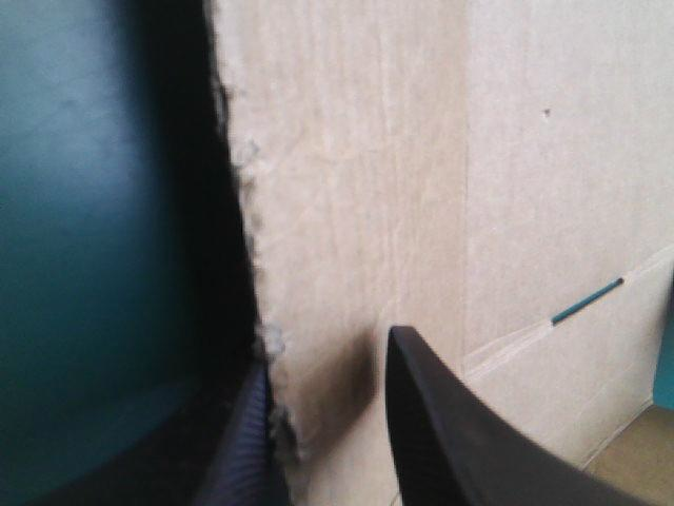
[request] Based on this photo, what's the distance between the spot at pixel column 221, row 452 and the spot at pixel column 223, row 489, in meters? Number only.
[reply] 0.006
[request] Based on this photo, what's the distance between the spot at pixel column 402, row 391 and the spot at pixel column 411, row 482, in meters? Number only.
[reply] 0.015
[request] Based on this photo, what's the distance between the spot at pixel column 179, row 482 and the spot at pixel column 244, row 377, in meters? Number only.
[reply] 0.029
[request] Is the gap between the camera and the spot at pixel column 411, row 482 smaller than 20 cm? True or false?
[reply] True.
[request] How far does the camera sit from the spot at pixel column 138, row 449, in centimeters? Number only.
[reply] 7.1
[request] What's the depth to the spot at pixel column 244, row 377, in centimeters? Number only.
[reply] 9.1
